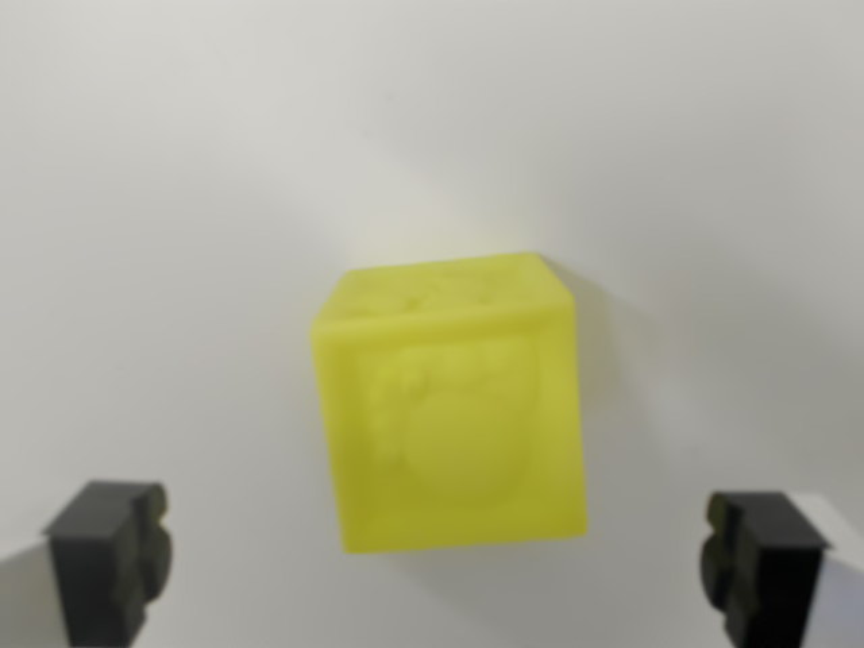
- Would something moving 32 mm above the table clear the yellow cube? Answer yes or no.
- no
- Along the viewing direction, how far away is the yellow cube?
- Approximately 143 mm.
